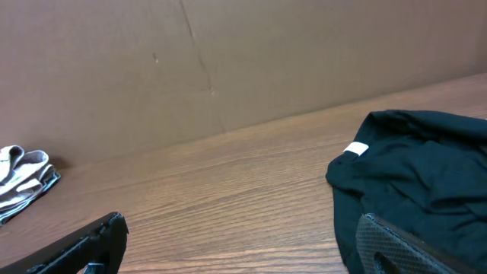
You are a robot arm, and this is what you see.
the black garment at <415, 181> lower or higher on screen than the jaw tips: higher
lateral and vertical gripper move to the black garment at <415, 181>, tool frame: right by 204 millimeters, down by 98 millimeters
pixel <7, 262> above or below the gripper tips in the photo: below
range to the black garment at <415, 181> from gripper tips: 283 millimeters
